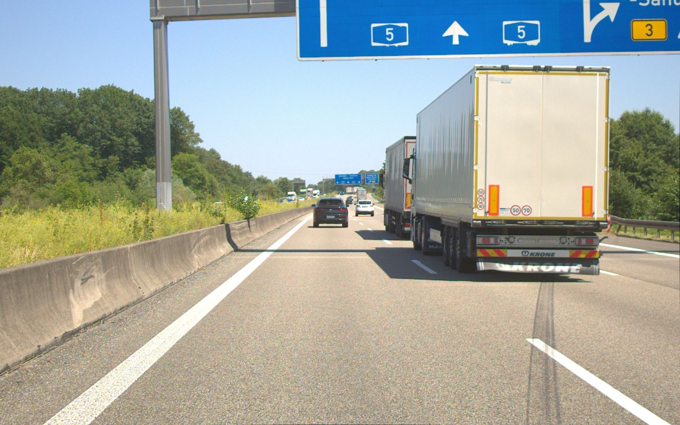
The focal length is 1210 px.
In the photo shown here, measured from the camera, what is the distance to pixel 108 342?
41.7 feet

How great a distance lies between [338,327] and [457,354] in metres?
2.71

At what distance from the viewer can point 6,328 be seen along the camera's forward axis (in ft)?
35.2

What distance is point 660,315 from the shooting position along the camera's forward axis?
1643 centimetres

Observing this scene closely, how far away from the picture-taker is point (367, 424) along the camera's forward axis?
8.32m

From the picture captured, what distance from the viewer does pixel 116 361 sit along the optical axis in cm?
1133

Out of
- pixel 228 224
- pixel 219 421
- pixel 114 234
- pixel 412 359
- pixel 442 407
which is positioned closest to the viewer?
pixel 219 421

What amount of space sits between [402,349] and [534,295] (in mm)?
7742

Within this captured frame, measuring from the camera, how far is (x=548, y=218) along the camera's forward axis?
2147 cm

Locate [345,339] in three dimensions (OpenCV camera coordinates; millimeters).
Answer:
(89, 1426, 13314)

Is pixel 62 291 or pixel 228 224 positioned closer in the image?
pixel 62 291

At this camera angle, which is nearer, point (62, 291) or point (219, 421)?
point (219, 421)

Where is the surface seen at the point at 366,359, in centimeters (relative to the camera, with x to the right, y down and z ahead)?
(28, 145, 1169)

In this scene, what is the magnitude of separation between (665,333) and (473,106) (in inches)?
425

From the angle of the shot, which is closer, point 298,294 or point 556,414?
point 556,414

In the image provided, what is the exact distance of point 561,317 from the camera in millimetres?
15985

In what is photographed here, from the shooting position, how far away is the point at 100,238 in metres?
16.7

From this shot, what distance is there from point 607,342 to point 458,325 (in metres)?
2.21

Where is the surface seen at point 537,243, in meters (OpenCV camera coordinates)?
(3.58, 0.63, 21.77)

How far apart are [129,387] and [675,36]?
91.4 ft

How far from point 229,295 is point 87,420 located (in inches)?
424

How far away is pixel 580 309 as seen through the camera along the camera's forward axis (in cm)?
1732

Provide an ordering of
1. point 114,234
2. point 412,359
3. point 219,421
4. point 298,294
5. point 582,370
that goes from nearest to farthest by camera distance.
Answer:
point 219,421
point 582,370
point 412,359
point 114,234
point 298,294
